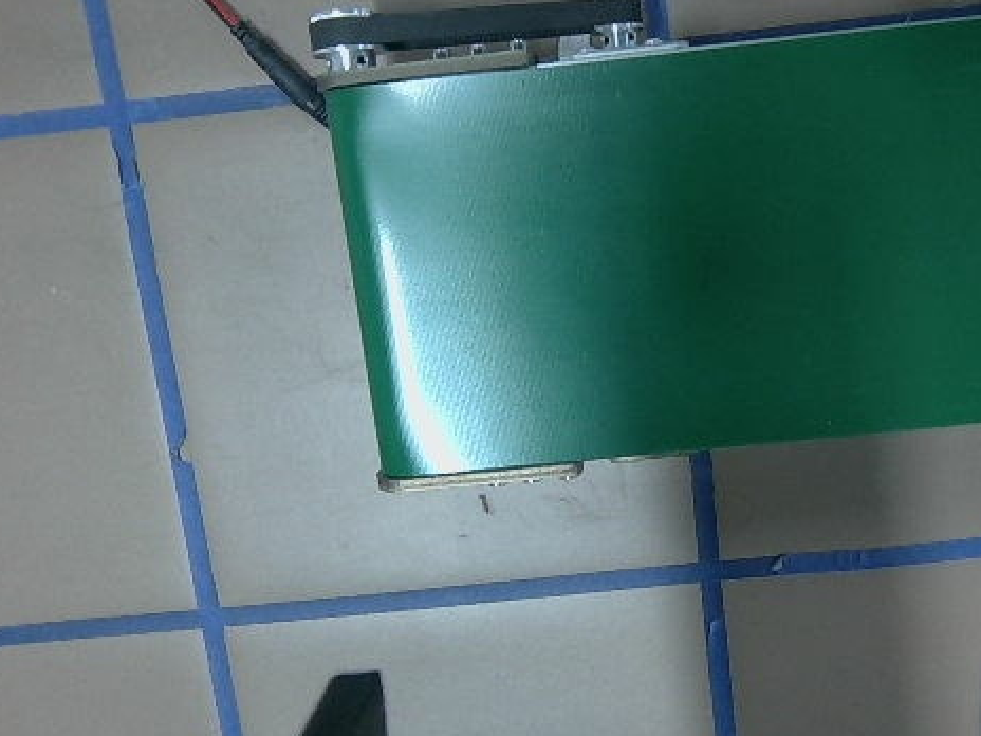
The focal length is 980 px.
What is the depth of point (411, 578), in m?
0.465
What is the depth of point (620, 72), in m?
0.353
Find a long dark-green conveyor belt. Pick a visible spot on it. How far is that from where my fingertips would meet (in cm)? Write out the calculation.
Where the fingertips would meet: at (675, 689), depth ≈ 16.0 cm
Long dark-green conveyor belt: at (977, 218), depth ≈ 36.1 cm
Forward = object depth - fingertip depth = 36.1 - 16.0 = 20.1 cm
Right of the fingertips ≈ 12.7 cm
Down from the fingertips ≈ -10.1 cm
Total distance = √(forward² + right² + down²) = √(20.1² + 12.7² + (-10.1)²) = 25.8 cm
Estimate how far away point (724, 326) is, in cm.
36.8
